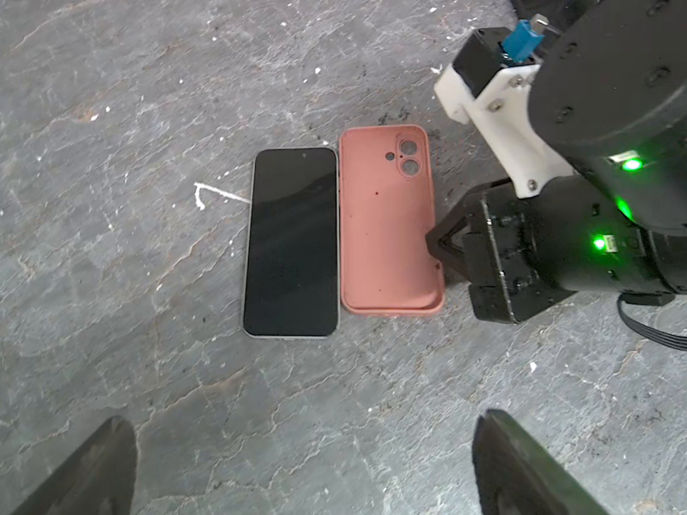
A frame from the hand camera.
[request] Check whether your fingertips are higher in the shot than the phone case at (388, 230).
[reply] No
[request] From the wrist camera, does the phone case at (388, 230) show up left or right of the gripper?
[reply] Right
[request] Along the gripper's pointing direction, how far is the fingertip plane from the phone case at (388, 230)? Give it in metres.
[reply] Approximately 0.237 metres
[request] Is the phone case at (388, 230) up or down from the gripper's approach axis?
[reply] Down
